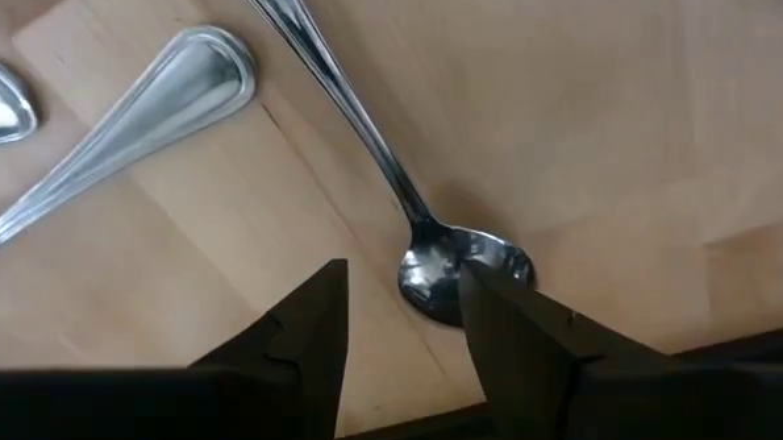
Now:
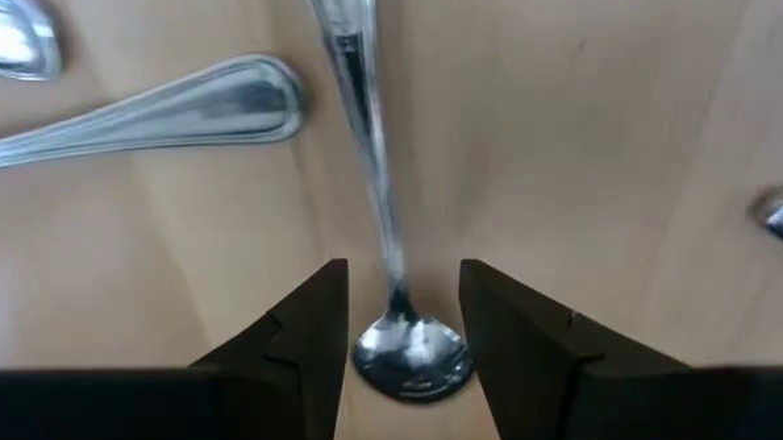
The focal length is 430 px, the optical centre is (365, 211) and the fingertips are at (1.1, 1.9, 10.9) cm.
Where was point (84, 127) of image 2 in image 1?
[79, 159]
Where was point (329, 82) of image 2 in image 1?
[265, 28]
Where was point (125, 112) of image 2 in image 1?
[105, 133]
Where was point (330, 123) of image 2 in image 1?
[282, 67]
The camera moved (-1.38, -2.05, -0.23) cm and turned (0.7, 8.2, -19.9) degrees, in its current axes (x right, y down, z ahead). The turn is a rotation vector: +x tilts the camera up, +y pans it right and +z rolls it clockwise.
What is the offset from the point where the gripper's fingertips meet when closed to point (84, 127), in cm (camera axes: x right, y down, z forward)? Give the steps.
Match in image 1: (79, 159)
Lens distortion: small
Without the rotation = (79, 159) rotated by (-0.7, -8.2, 19.9) degrees = (22, 43)
Shift in y = 43 - 127 = -84 px
Pixels from centre = 43 - 211 = -168 px
Depth = (focal length * move down - pixels from centre * move ahead) / shift = (430 * (-2.05) - (-168) * (-0.23)) / (-84) = (-881.5 - 38.64) / (-84) = -920.14 / (-84) = 11.0 cm
Right of the camera = (x - centre x) * depth / focal length = (84 - 365) * 11.0 / 430 = -7.2 cm
Down from the camera = (y - centre y) * depth / focal length = (127 - 211) * 11.0 / 430 = -2.1 cm
Offset = (right, down, depth) - fingertips = (-7.2, -2.1, 11.0) - (1.1, 1.9, 10.9) = (-8.3, -4.0, 0.1) cm
Would closing now pinch that exact spot? no
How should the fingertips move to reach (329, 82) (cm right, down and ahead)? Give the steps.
Match in image 1: (265, 28)
Lens distortion: small
Without the rotation = (265, 28) rotated by (-0.7, -8.2, 19.9) degrees = (270, -6)
Shift in y = -6 - 82 = -88 px
Pixels from centre = -6 - 211 = -217 px
Depth = (focal length * move down - pixels from centre * move ahead) / shift = (430 * (-2.05) - (-217) * (-0.23)) / (-88) = (-881.5 - 49.91) / (-88) = -931.41 / (-88) = 10.6 cm
Right of the camera = (x - centre x) * depth / focal length = (329 - 365) * 10.6 / 430 = -0.9 cm
Down from the camera = (y - centre y) * depth / focal length = (82 - 211) * 10.6 / 430 = -3.2 cm
Offset = (right, down, depth) - fingertips = (-0.9, -3.2, 10.6) - (1.1, 1.9, 10.9) = (-2.0, -5.1, -0.3) cm
Would closing now pinch that exact spot? no
